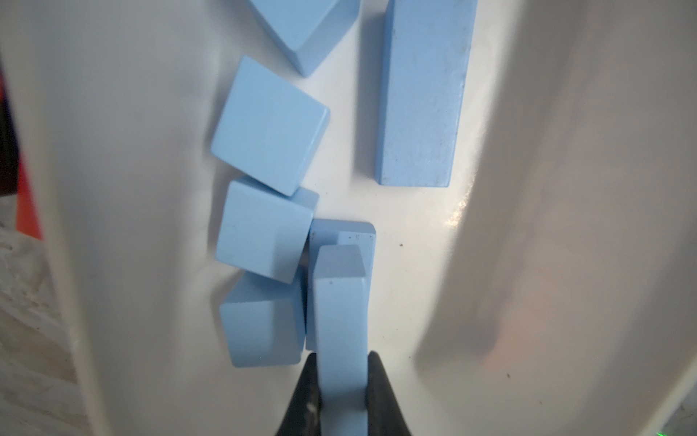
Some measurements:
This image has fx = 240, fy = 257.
Going sideways from the left border of the picture to the cube seen at (265, 226), would the path cross the thin light-blue block seen at (427, 28)'s horizontal position?

no

If pixel rows were numbered from the bottom of the photo upward, which of the cube seen at (265, 226) or the thin light-blue block seen at (427, 28) would sit on a higher-numbered row?

the thin light-blue block

A curtain is raised over the photo from its bottom edge. Which of the cube seen at (265, 226) or the thin light-blue block seen at (427, 28) gets covered first?

the cube

